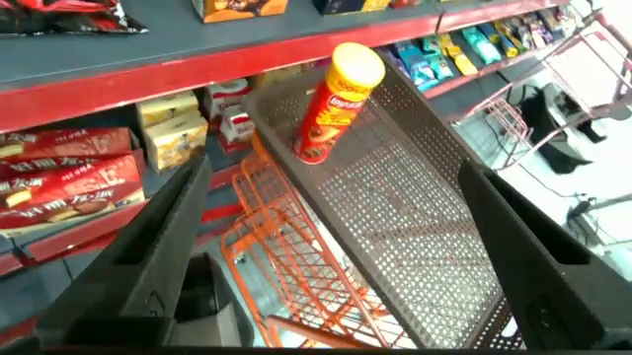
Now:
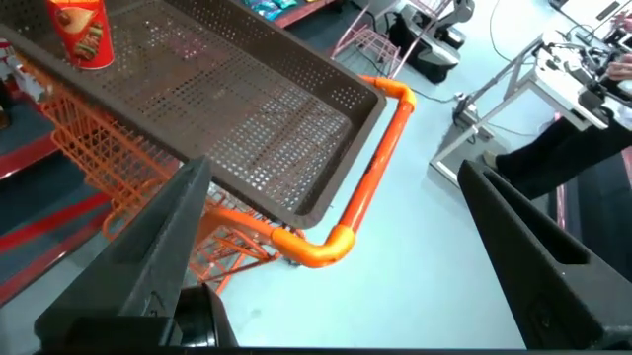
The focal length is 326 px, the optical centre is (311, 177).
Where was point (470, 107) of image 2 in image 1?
[592, 213]
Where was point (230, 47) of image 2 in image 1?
[418, 154]
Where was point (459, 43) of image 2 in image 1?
[600, 138]
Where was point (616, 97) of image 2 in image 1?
out of view
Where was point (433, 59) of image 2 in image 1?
[565, 149]
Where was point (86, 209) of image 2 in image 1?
[212, 218]
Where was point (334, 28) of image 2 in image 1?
[469, 91]
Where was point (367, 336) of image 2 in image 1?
out of view
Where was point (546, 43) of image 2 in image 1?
out of view
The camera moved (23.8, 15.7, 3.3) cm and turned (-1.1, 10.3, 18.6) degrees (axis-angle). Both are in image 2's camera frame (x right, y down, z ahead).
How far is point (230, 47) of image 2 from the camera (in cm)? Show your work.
In image 1: (418, 154)
Lens distortion: small
With the camera's turn undone = (418, 154) rotated by (1.1, -10.3, -18.6) degrees = (344, 126)
Shift in x = 344 − 230 = 114 px
Pixels from centre = 344 − 311 = 33 px
Depth = (focal length × move right − pixels from centre × move ahead) ÷ shift = (326 × 23.8 − 33 × 3.3) ÷ 114 = (7758.8 − 108.9) ÷ 114 = 7649.9 ÷ 114 = 67.1 cm
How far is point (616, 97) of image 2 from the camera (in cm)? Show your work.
In image 1: out of view, so can't triangulate
Estimated depth ≈ 139.9 cm
